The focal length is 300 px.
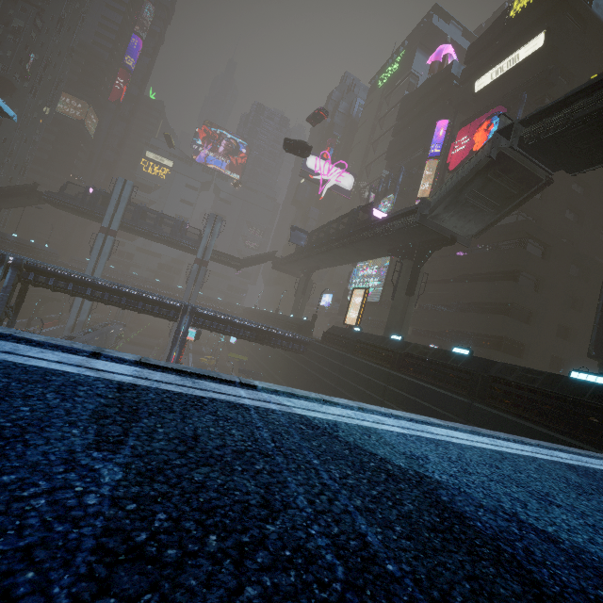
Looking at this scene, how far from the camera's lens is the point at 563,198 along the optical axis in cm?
2945

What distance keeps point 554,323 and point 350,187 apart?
5569 centimetres

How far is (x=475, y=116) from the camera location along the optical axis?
1352 inches

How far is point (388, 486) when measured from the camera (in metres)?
2.21

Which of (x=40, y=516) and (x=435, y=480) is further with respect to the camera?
(x=435, y=480)

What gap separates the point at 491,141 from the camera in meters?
17.7

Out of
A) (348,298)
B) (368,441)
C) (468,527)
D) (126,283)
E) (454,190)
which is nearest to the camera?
(468,527)

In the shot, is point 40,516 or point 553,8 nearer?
point 40,516

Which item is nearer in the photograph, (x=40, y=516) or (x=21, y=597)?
(x=21, y=597)

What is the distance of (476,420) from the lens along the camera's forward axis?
1341 centimetres

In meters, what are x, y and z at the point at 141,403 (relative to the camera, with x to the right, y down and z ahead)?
(-1.27, 0.81, 2.40)

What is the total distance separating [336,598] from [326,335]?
2973cm

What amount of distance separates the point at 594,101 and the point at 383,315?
29574 millimetres

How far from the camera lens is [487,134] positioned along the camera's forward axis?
3023 cm

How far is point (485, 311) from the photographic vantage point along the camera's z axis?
28.1 m

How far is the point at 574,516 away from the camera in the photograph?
8.82 ft

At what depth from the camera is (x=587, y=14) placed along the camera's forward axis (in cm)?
3008

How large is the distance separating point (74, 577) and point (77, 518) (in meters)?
0.26

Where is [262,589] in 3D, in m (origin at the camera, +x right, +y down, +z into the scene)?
(-0.14, 1.03, 1.08)

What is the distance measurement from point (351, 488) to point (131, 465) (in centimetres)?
136

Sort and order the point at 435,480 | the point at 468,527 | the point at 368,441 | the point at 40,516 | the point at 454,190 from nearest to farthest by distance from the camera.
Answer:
the point at 40,516 < the point at 468,527 < the point at 435,480 < the point at 368,441 < the point at 454,190

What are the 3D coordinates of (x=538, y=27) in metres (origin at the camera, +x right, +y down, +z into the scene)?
(23.98, -27.70, 30.52)

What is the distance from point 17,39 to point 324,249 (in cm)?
7303
